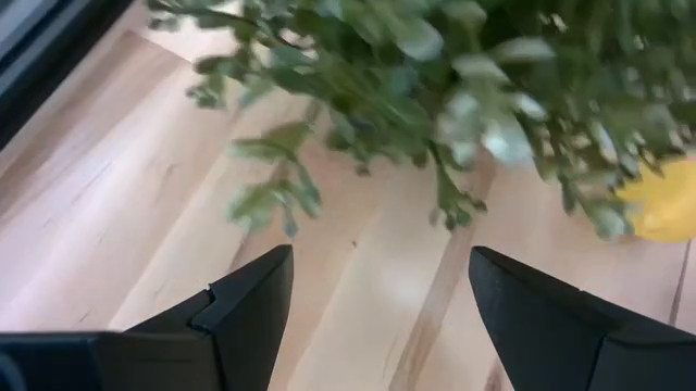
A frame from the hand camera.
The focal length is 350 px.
forward gap from fingertips along the gripper's pointing direction to the yellow lemon near (x=663, y=194) ... 2.7 inches
left/right shift for the yellow lemon near (x=663, y=194) ... Right: 5.7 inches
